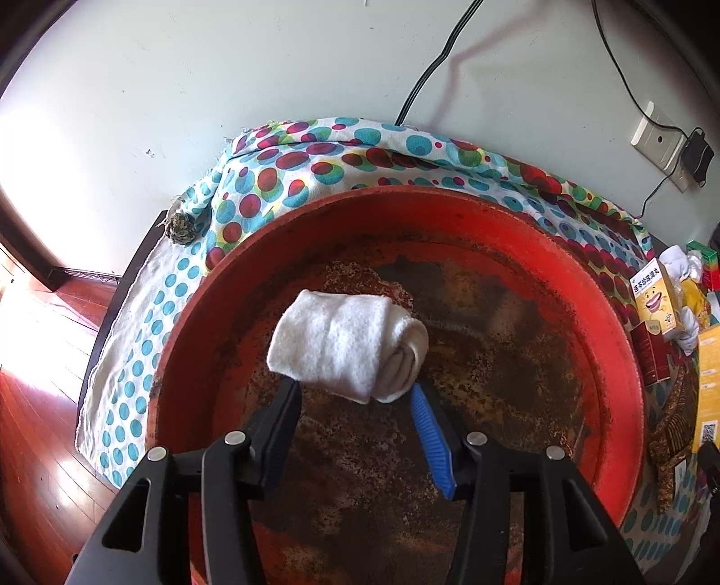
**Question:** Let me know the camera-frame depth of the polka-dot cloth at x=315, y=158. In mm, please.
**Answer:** About 217 mm from the camera.

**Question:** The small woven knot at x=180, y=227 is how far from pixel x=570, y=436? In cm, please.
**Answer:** They're about 54.4 cm apart.

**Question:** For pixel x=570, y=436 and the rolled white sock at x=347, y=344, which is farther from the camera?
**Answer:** That's pixel x=570, y=436.

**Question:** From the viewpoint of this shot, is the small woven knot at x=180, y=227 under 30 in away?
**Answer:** yes

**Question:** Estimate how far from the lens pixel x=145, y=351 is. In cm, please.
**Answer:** Somewhere near 31.7 cm.

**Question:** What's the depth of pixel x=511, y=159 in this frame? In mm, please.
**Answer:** That's 222 mm.

